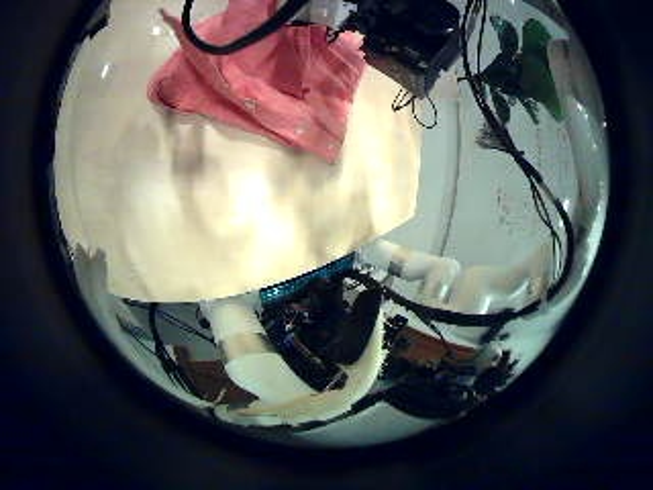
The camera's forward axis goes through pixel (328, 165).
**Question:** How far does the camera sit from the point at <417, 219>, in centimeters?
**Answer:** 109.2 cm

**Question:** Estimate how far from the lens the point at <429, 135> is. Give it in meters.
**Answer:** 1.030 m

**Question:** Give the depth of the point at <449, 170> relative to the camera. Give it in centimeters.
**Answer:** 92.3 cm

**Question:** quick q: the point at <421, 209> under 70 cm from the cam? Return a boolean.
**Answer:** False

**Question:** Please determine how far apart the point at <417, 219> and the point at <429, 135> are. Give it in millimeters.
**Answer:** 662 mm

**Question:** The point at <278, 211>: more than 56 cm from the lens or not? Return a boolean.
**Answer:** False

